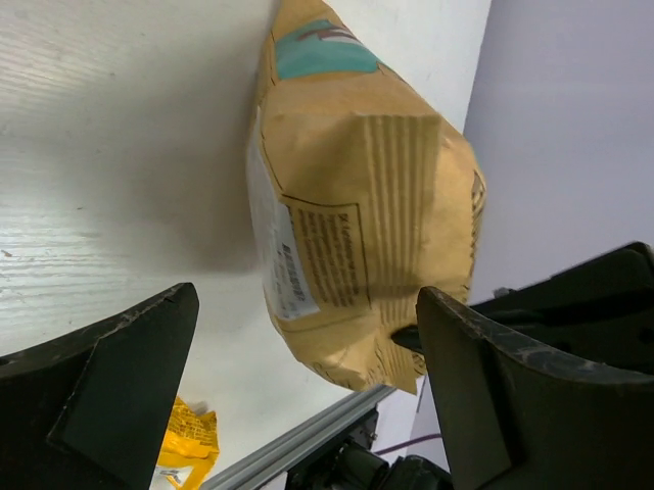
Prompt: Taking depth into account, what's the distance between the surface at (x=308, y=279) and the surface at (x=68, y=113)? Answer in a sentence.
Response: A string stretched from the surface at (x=308, y=279) to the surface at (x=68, y=113) would measure 14.3 cm.

Prompt: From the camera, how far is the surface at (x=68, y=113)? Answer in a sentence.
Response: From the viewpoint of this photo, the surface at (x=68, y=113) is 18.9 cm away.

Prompt: For this image, determine the depth of the surface at (x=308, y=279). Tell me briefly.
Response: The surface at (x=308, y=279) sits 15.0 cm from the camera.

Prompt: Between the surface at (x=291, y=316) and the surface at (x=204, y=18), which is at greater depth? Answer in a sentence.
Response: Looking at the surface at (x=291, y=316) and the surface at (x=204, y=18), the one further back is the surface at (x=204, y=18).

Prompt: What depth would a depth sensor at the camera report for the surface at (x=373, y=293)? Tell me briefly.
Response: The depth of the surface at (x=373, y=293) is 15.5 cm.

Prompt: the surface at (x=518, y=436) or the surface at (x=276, y=386) nearer to camera
Answer in a sentence.
Response: When the surface at (x=518, y=436) and the surface at (x=276, y=386) are compared by distance to the camera, the closer is the surface at (x=518, y=436).

Prompt: In the actual world, the surface at (x=204, y=18) is how far from the surface at (x=518, y=436)? Answer in a sentence.
Response: The Euclidean distance from the surface at (x=204, y=18) to the surface at (x=518, y=436) measures 25.5 cm.

